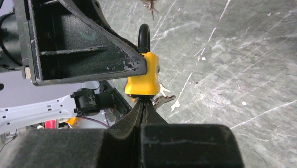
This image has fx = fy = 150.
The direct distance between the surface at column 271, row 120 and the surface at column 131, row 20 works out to 42.5 cm.
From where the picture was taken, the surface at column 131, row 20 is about 46.9 cm away.
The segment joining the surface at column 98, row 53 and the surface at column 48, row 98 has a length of 74.2 cm.
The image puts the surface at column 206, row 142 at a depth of 3.1 cm.
